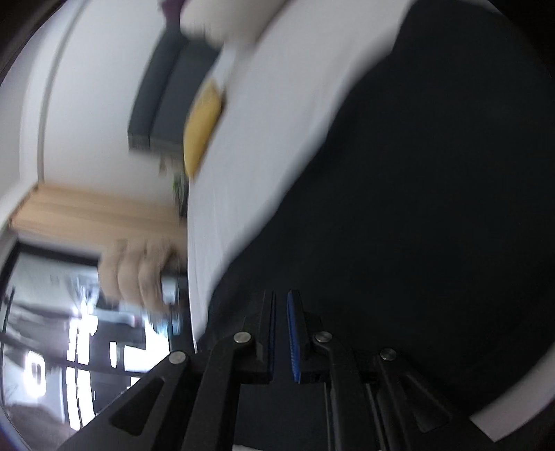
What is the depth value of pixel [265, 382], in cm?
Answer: 7 centimeters
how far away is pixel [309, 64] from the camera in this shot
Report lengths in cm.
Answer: 23 centimeters
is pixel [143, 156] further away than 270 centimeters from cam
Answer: no
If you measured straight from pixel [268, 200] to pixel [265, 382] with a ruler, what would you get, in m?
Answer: 0.22 meters
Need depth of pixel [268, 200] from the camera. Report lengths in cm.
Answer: 26 centimeters
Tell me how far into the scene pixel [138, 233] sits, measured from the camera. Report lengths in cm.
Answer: 155 centimeters
